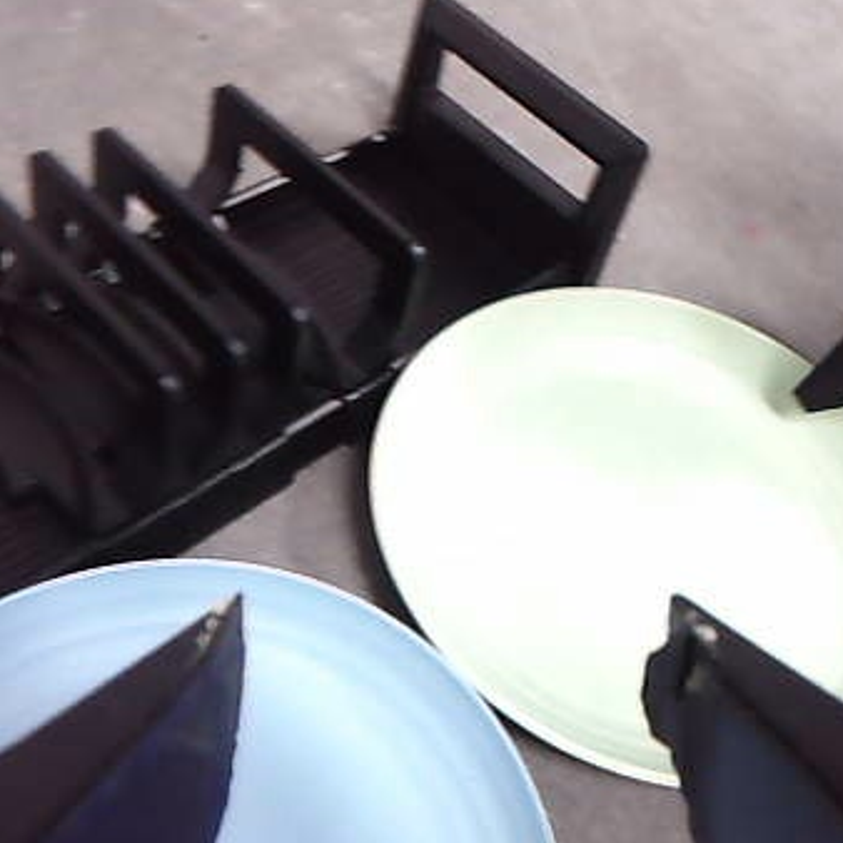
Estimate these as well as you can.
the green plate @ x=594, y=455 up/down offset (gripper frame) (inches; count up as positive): -3.7
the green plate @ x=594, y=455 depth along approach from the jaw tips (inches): 10.8
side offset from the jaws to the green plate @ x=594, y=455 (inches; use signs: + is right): 2.0
